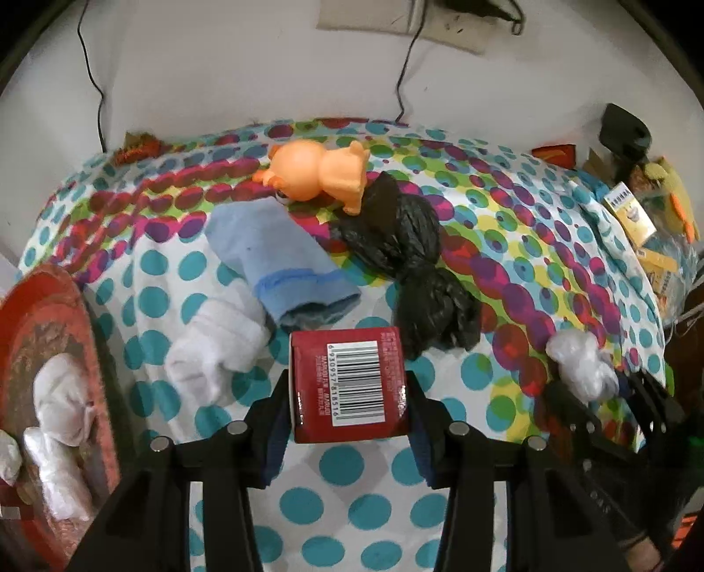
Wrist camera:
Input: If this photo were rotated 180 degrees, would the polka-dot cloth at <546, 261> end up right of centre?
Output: no
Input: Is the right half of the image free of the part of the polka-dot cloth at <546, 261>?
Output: no
